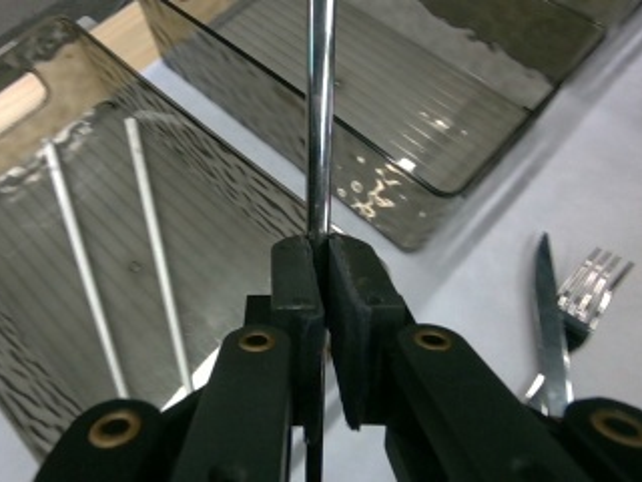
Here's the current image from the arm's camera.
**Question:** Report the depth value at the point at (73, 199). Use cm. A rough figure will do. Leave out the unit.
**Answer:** 29

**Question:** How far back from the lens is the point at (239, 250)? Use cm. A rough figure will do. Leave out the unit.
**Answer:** 28

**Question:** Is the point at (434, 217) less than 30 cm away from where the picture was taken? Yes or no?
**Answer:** Yes

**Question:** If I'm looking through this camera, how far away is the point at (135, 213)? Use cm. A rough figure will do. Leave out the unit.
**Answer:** 28

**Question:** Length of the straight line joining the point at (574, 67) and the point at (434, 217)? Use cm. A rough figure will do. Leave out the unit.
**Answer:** 11

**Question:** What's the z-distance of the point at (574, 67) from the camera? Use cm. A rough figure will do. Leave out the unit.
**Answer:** 25

